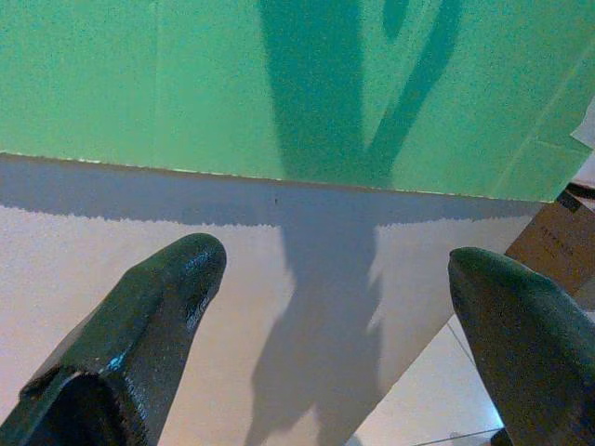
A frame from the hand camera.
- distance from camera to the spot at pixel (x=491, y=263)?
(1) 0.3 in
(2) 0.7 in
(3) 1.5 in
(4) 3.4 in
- 4
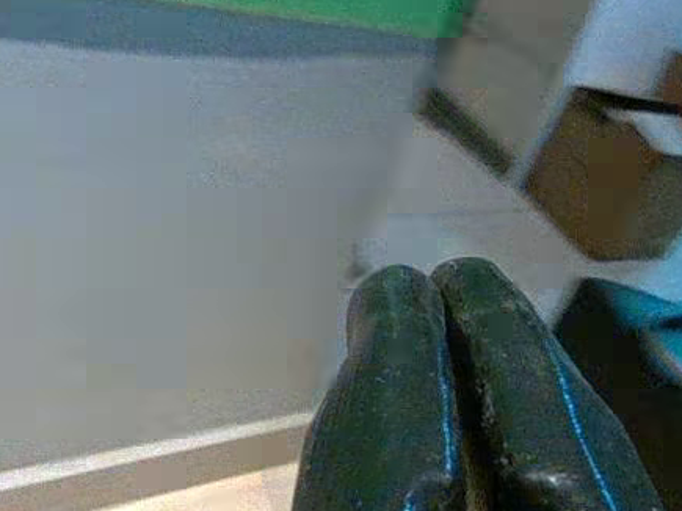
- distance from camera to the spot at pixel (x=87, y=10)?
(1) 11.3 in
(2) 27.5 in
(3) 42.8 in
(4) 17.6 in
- 4
